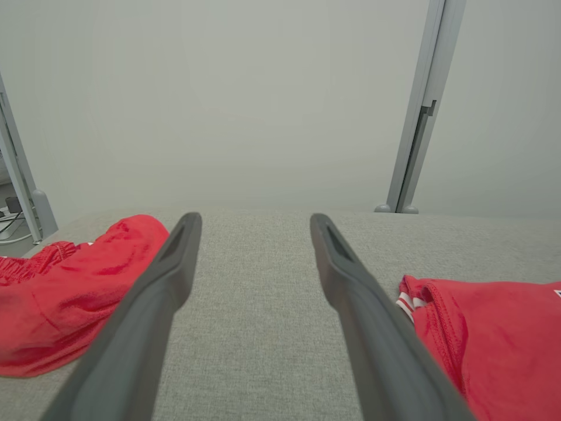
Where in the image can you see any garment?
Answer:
[522, 345]
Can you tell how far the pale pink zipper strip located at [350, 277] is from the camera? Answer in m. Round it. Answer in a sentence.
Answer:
This photo doesn't show any pale pink zipper strip.
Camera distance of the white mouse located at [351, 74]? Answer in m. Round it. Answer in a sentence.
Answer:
I can't see the white mouse here.
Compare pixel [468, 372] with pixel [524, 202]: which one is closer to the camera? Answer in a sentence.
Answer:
Between pixel [468, 372] and pixel [524, 202], the lens is nearest to pixel [468, 372].
